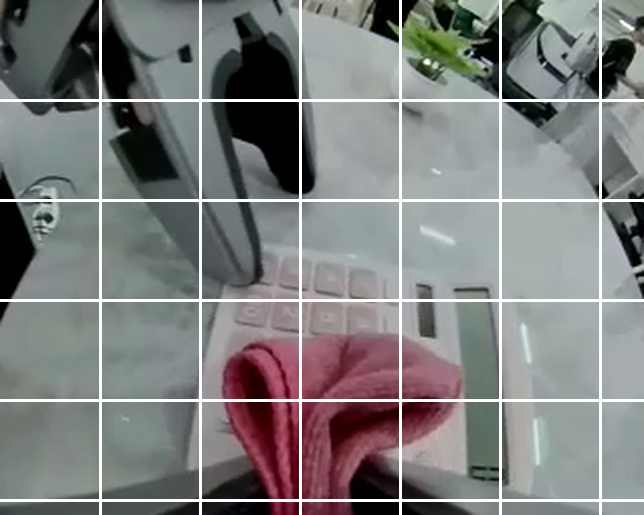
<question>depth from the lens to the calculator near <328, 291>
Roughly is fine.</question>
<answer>roughly 15 cm</answer>
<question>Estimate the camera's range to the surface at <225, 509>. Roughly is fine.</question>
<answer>roughly 5 cm</answer>
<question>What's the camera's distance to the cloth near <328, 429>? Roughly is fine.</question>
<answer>roughly 8 cm</answer>
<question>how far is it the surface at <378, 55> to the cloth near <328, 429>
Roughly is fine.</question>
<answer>roughly 48 cm</answer>
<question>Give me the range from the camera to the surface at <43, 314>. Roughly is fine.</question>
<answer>roughly 11 cm</answer>
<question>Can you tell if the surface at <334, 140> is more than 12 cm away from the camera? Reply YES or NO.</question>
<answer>YES</answer>
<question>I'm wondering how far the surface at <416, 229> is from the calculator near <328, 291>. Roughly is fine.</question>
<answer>roughly 11 cm</answer>
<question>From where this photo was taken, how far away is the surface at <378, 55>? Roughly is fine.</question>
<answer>roughly 40 cm</answer>
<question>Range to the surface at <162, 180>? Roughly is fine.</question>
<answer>roughly 10 cm</answer>
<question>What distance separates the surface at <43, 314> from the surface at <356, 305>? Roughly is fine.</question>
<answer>roughly 15 cm</answer>
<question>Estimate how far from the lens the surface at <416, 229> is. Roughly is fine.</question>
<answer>roughly 23 cm</answer>
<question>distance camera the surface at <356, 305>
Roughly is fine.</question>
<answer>roughly 15 cm</answer>
